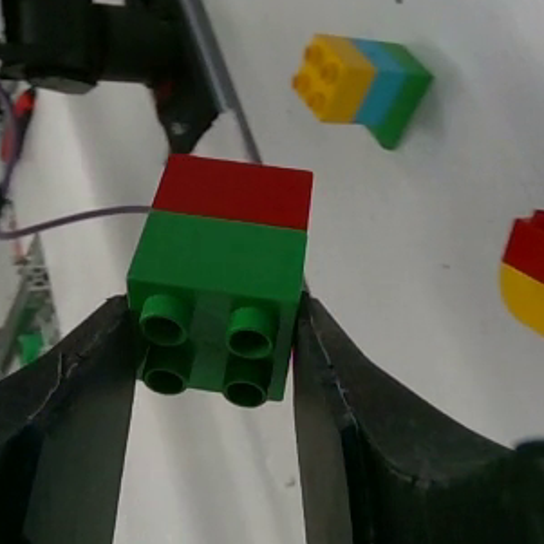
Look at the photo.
Horizontal move in the image needed to bring the green brick at (212, 284) to the yellow brick at (331, 80): right.
Pushing the yellow brick at (331, 80) to the green brick at (212, 284) moves it, in depth from the camera, closer
Sliding the green brick at (212, 284) over to the yellow brick at (331, 80) would move it in the image in this vertical direction: up.
